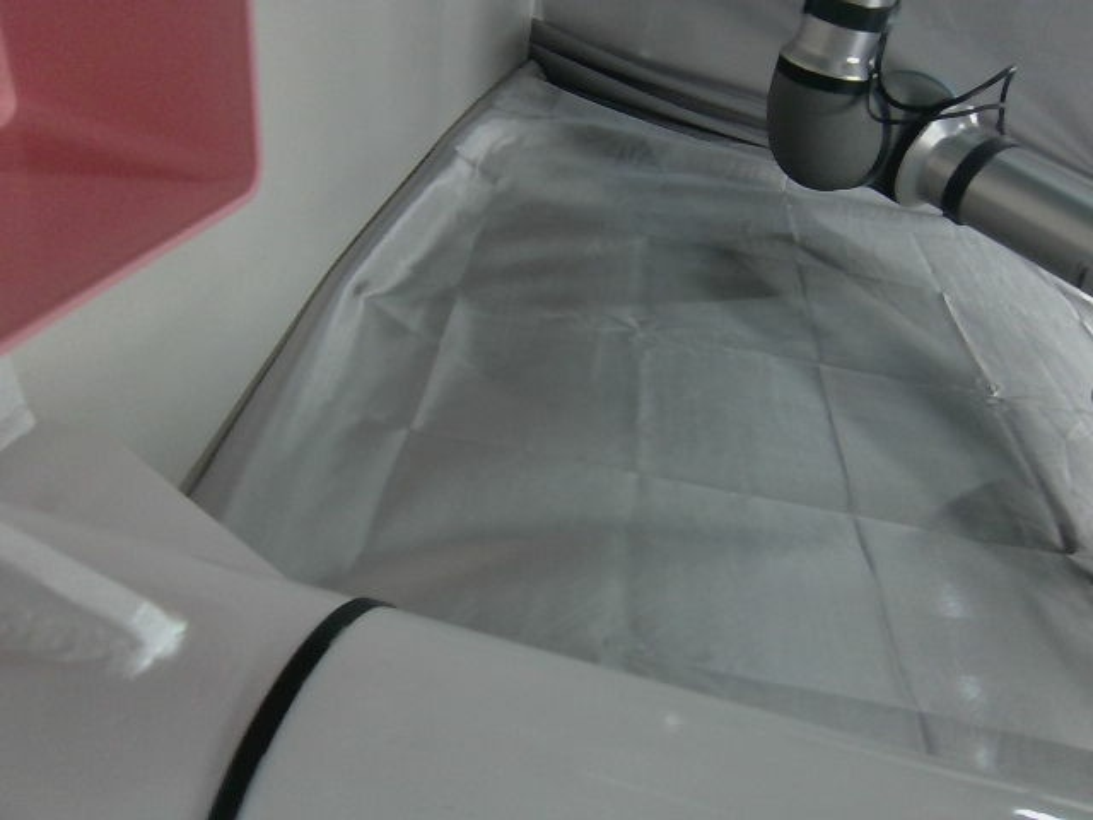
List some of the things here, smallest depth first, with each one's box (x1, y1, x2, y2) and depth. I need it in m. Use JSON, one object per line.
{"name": "pink plastic bin", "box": [0, 0, 258, 352], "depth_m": 0.316}
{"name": "gray fabric sheet", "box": [195, 72, 1093, 798], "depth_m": 0.721}

